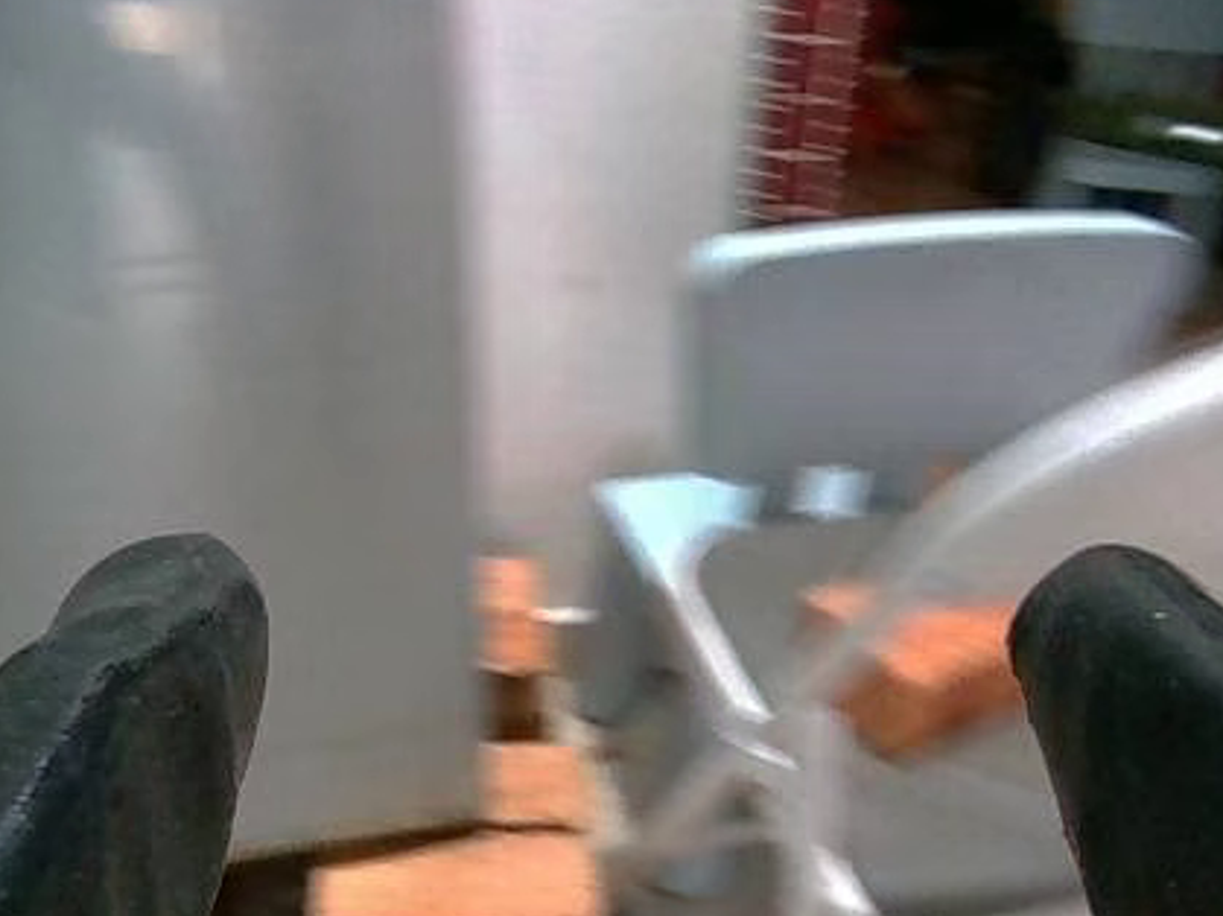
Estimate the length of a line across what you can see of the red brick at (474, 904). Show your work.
True size ≈ 19.9 cm
Endpoints: (311, 915), (600, 896)
Apparent size = sqrt((600 - 311)^2 + (915 - 896)^2) = 290 px
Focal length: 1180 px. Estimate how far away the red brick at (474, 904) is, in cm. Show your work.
Distance = focal length * true size / apparent size = 1180 * 19.9 / 290 = 81.0 cm
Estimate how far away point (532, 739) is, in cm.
93.6
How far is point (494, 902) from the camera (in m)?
0.816
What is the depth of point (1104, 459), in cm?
36.4
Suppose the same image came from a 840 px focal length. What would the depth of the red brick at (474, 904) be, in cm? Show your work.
Distance = focal length * true size / apparent size = 840 * 19.9 / 290 = 57.6 cm
